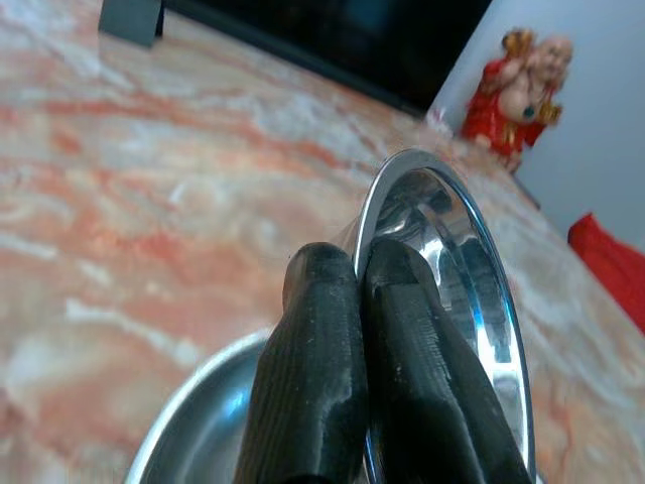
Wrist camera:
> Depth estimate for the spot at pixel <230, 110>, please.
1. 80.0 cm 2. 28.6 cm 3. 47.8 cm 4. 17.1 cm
3. 47.8 cm
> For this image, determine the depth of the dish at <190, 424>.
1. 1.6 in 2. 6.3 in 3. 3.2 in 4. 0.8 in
2. 6.3 in
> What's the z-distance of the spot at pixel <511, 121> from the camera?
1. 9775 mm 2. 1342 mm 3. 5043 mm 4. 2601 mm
2. 1342 mm
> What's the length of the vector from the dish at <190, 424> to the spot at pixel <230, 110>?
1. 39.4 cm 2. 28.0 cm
1. 39.4 cm
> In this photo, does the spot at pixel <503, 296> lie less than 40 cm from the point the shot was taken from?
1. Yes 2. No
1. Yes
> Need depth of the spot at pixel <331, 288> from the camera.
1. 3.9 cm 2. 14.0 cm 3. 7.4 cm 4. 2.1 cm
3. 7.4 cm
